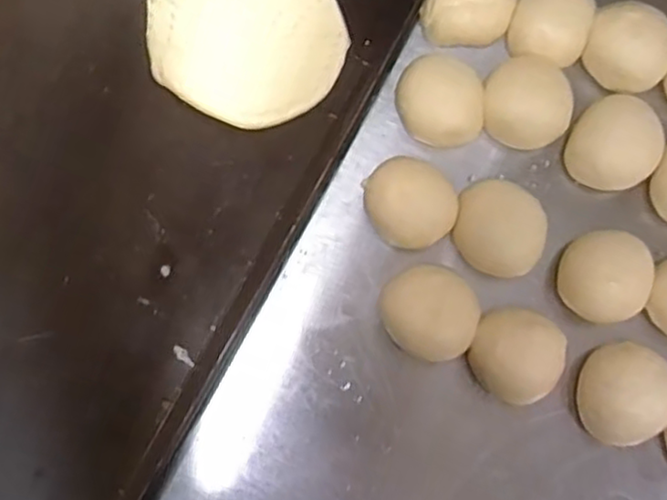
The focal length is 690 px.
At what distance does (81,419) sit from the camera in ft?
1.499

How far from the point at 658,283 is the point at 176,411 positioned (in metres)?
0.332

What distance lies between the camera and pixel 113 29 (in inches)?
19.90

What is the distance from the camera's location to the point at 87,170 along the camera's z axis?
0.486 meters

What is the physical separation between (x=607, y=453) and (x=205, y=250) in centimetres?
30.5

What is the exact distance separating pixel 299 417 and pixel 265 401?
0.026m

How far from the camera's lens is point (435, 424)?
0.465 m

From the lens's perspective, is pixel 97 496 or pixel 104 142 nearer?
pixel 97 496

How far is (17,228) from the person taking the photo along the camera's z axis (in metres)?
0.473

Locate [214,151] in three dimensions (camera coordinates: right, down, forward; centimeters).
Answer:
(-8.5, -7.0, 49.2)

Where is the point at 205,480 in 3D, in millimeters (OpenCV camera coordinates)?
(-85, 154, 458)

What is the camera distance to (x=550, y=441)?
0.468 m

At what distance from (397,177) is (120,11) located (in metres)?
0.245

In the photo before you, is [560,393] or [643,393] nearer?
[643,393]

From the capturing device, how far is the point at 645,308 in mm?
471

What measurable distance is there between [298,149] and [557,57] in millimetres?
196

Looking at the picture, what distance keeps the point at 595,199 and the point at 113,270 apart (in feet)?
1.173

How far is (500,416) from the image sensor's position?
18.49 inches

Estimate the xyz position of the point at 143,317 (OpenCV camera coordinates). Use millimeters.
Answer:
(-130, 47, 469)

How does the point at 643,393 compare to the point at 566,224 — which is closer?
the point at 643,393

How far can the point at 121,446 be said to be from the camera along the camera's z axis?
1.487ft
